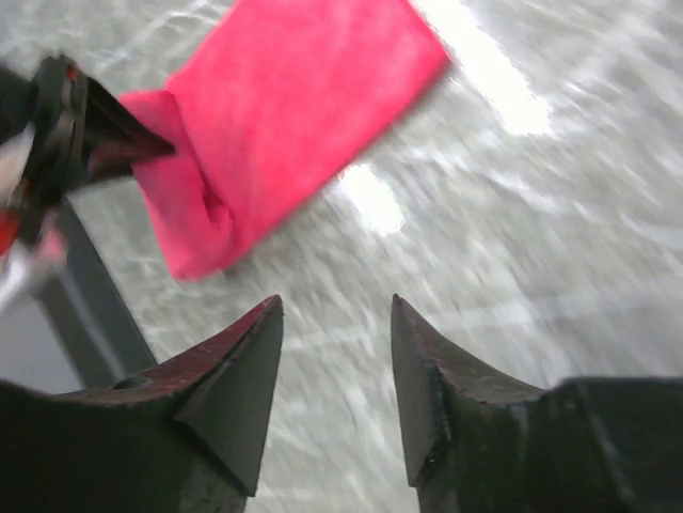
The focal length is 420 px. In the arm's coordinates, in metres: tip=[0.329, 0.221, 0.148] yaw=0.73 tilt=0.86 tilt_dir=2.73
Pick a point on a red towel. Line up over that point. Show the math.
Red towel: pixel (295, 82)
Spot straight below the gripper: (436, 260)
Error right in the picture ≈ -0.104 m
Error up in the picture ≈ 0.122 m
Picture right, in the arm's axes = (cos(yaw), sin(yaw)) = (cos(0.73), sin(0.73)) = (0.745, 0.667)
Picture up, in the arm's axes = (-sin(yaw), cos(yaw)) = (-0.667, 0.745)
Move = error right · picture right + error up · picture up = -0.104 · (0.745, 0.667) + 0.122 · (-0.667, 0.745) = (-0.159, 0.022) m
Target = tip + move = (0.329, 0.221) + (-0.159, 0.022) = (0.170, 0.243) m
Length of the move = √((-0.159)² + 0.022²) = 0.161 m
Lined up already (within 0.02 m)? 0.161 ≥ 0.02, so no
